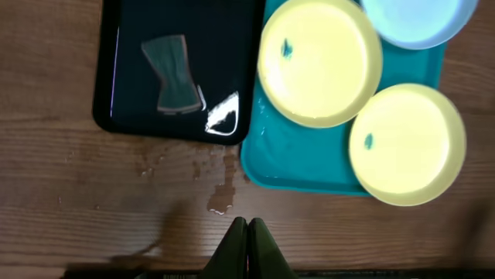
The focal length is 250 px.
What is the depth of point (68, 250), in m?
0.333
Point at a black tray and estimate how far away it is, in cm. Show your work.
Pixel: (217, 23)
Edges: (98, 58), (254, 73)
Apparent span = √((254 - 98)² + (73 - 58)²) = 157 px
Actual span ≈ 19.2 cm
Depth = focal length × actual span / apparent span = 250 × 19.2 / 157 = 30.6 cm
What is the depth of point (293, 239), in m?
0.394
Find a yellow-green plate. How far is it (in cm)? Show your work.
Pixel: (407, 132)
Edges: (407, 84), (407, 205)
Apparent span = 205 - 84 = 121 px
Actual span ≈ 18.9 cm
Depth = focal length × actual span / apparent span = 250 × 18.9 / 121 = 39.0 cm
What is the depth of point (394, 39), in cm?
37.9
